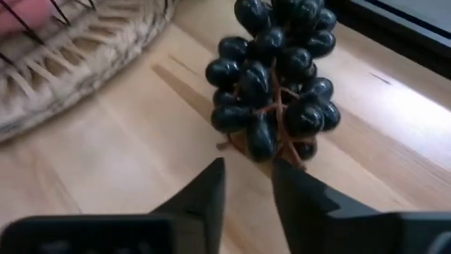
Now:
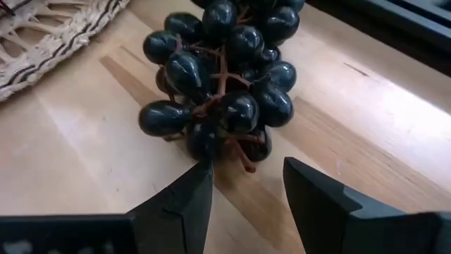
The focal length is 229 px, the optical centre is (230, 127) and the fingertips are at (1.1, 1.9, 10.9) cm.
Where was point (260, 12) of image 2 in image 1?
[301, 34]
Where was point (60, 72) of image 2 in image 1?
[117, 79]
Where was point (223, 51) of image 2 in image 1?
[273, 68]
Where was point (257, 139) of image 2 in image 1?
[311, 141]
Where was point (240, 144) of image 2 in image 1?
[294, 146]
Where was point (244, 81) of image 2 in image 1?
[293, 94]
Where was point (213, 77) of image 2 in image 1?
[273, 90]
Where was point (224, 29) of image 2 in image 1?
[276, 51]
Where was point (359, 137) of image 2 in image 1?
[387, 137]
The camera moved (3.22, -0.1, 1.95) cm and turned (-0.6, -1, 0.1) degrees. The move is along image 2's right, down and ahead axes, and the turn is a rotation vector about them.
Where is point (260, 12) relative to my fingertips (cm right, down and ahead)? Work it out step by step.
Same point in image 1: (301, 34)
Lens distortion: small
Without the rotation = (301, 34) rotated by (0.6, 1, -0.1) degrees = (306, 31)
Shift in x = 306 - 260 = 46 px
Pixels from centre = 306 - 230 = 76 px
Depth = (focal length * move right - pixels from centre * move ahead) / shift = (229 * 3.22 - 76 * 1.95) / 46 = (737.38 - 148.2) / 46 = 589.18 / 46 = 12.8 cm
Right of the camera = (x - centre x) * depth / focal length = (260 - 230) * 12.8 / 229 = 1.7 cm
Down from the camera = (y - centre y) * depth / focal length = (12 - 127) * 12.8 / 229 = -6.4 cm
From the fingertips = (right, down, depth) - fingertips = (1.7, -6.4, 12.8) - (1.1, 1.9, 10.9) = (0.6, -8.3, 1.9) cm
Is that point where the fingertips would close? no
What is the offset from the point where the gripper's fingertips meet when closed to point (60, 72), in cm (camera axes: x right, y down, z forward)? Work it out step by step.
Same point in image 1: (117, 79)
Lens distortion: small
Without the rotation = (117, 79) rotated by (0.6, 1, -0.1) degrees = (122, 77)
Shift in x = 122 - 60 = 62 px
Pixels from centre = 122 - 230 = -108 px
Depth = (focal length * move right - pixels from centre * move ahead) / shift = (229 * 3.22 - (-108) * 1.95) / 62 = (737.38 - (-210.6)) / 62 = 947.98 / 62 = 15.3 cm
Right of the camera = (x - centre x) * depth / focal length = (60 - 230) * 15.3 / 229 = -11.4 cm
Down from the camera = (y - centre y) * depth / focal length = (72 - 127) * 15.3 / 229 = -3.7 cm
From the fingertips = (right, down, depth) - fingertips = (-11.4, -3.7, 15.3) - (1.1, 1.9, 10.9) = (-12.5, -5.6, 4.4) cm
Is that point where the fingertips would close? no
